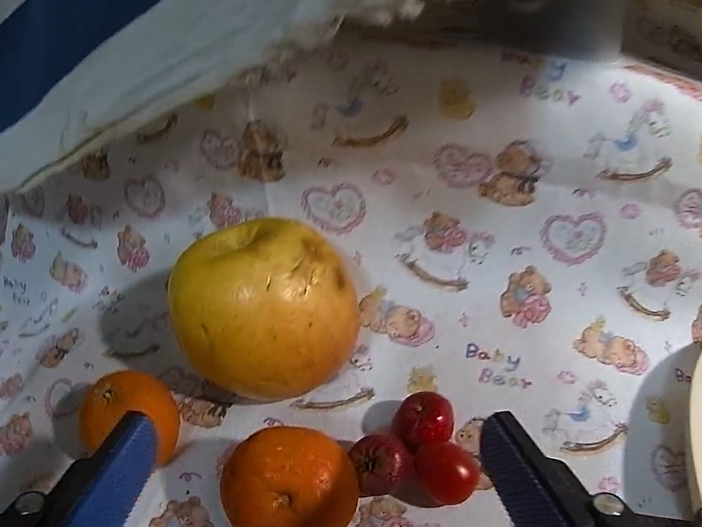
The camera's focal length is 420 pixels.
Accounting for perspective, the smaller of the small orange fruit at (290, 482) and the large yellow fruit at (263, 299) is the small orange fruit.
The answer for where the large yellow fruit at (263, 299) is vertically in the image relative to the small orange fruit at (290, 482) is up.
